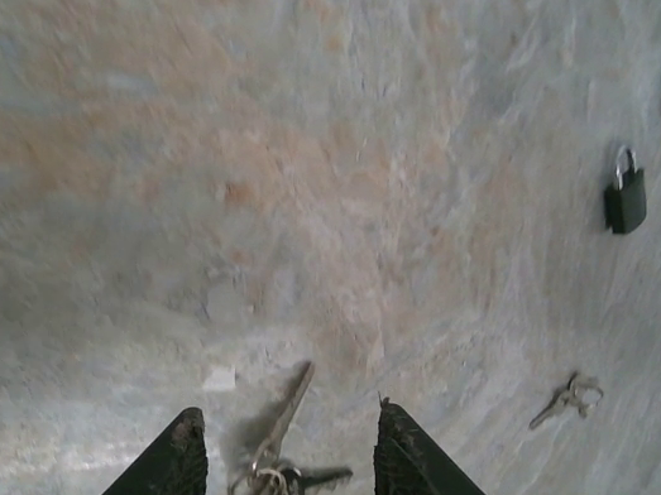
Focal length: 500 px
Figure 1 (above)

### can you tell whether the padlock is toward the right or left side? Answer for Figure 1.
right

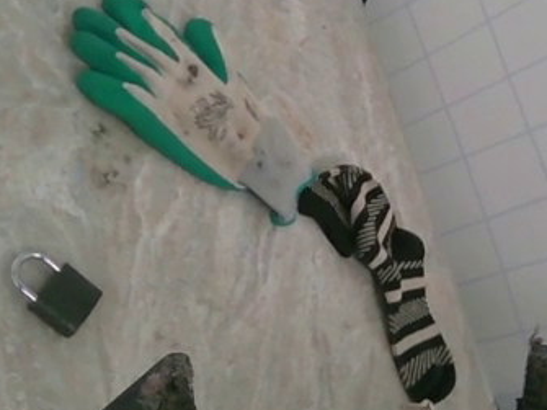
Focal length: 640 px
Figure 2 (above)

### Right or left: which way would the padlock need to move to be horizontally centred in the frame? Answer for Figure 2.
right

